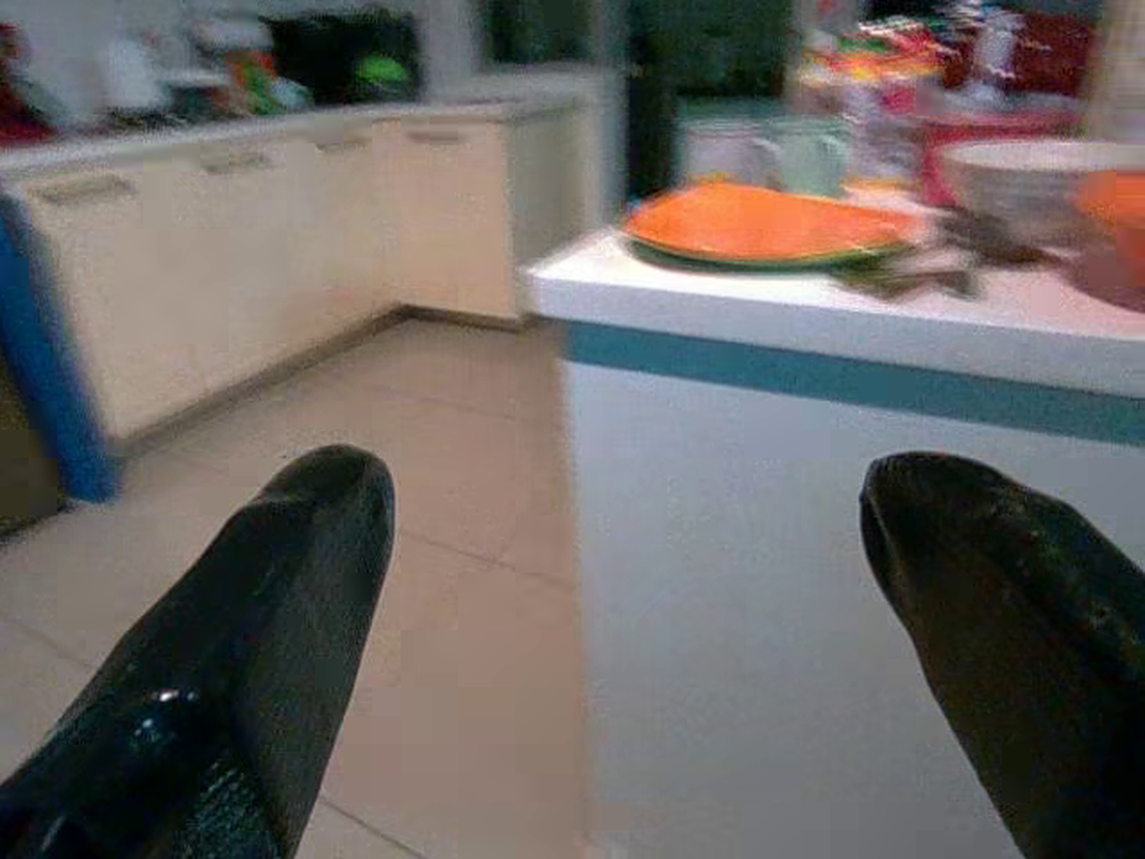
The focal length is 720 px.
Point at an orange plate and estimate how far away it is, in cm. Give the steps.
Position in the image: (666, 222)
Opposite edges: (635, 212), (905, 242)
Size in pixels = sqrt((905 - 635)^2 + (242 - 212)^2) = 272 px
True size: about 22.5 cm
Depth = focal length * true size / size in pixels = 720 * 22.5 / 272 = 59.6 cm
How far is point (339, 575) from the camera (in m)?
0.080
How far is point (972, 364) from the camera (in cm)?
44.6
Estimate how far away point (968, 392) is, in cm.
46.8
